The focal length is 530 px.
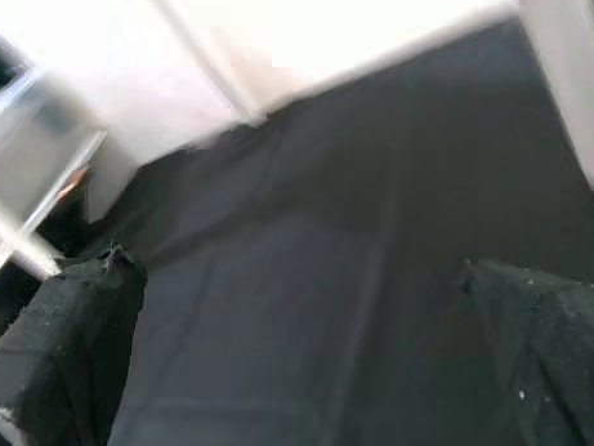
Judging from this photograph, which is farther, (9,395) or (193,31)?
(193,31)

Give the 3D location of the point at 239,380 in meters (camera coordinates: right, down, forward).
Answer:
(-0.043, 0.119, 0.396)

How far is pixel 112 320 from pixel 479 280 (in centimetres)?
6.5

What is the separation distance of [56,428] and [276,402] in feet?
1.00

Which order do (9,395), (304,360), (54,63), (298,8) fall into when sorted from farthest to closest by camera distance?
(54,63) → (298,8) → (304,360) → (9,395)

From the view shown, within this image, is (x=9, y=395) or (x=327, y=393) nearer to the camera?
(x=9, y=395)

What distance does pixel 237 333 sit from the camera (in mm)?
441

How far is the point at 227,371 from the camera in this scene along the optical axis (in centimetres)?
41.2

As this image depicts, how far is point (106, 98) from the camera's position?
0.83 meters

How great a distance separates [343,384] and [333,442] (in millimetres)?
37

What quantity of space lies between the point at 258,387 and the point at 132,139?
0.60 m

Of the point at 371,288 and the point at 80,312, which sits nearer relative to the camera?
the point at 80,312

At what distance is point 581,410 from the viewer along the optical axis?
0.230 feet

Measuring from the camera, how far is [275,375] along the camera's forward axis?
0.38 m

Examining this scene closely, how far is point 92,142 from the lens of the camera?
29.76 inches

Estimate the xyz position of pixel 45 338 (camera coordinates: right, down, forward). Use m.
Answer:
(-0.033, 0.015, 0.067)

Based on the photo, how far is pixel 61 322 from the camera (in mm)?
70

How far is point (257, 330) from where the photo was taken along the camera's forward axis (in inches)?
16.86

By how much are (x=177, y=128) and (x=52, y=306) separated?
799mm

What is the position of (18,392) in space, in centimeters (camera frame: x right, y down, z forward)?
(-3.2, 2.0, 6.0)

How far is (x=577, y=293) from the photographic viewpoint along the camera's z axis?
0.08 m

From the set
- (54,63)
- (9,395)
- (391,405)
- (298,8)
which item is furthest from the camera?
(54,63)

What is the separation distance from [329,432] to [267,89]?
538 mm
